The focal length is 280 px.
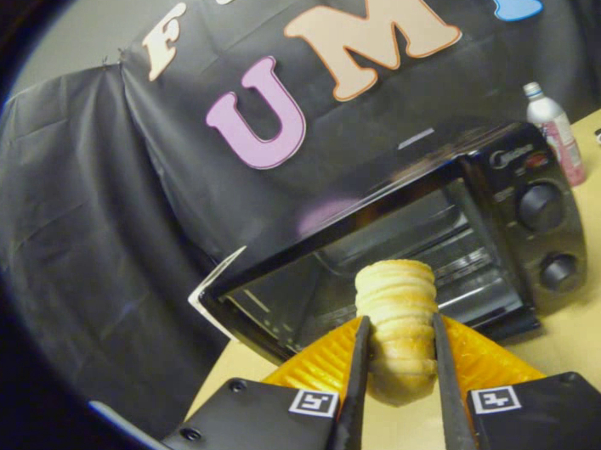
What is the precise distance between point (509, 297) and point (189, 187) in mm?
981

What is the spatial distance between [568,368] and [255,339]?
30.1cm

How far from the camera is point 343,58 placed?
54.8 centimetres

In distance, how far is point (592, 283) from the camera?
0.518 ft

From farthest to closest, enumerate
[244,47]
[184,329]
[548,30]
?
[184,329] → [244,47] → [548,30]

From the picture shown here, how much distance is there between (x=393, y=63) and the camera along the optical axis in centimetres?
51.3

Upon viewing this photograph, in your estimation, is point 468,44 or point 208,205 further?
point 208,205

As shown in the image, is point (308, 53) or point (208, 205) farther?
point (208, 205)

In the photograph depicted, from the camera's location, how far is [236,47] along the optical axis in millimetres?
645

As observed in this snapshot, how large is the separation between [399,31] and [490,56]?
23.0cm

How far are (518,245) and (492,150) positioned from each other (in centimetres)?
8.5

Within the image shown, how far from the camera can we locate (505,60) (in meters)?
0.40

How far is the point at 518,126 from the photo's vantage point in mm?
121

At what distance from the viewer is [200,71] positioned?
73.5 cm

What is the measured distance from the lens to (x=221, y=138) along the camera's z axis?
0.81m

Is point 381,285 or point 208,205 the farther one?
point 208,205

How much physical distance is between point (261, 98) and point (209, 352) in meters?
0.96

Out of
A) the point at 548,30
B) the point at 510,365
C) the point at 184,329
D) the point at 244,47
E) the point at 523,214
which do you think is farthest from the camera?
the point at 184,329

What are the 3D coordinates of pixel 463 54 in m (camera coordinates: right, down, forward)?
(0.328, -0.453, 0.438)

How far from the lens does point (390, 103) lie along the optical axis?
1.862ft

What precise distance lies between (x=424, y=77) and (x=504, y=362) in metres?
0.65

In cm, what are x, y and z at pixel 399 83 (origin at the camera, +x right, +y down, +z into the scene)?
(20.2, -37.6, 53.5)

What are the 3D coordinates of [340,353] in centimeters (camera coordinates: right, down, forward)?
(1.2, 6.3, 10.7)
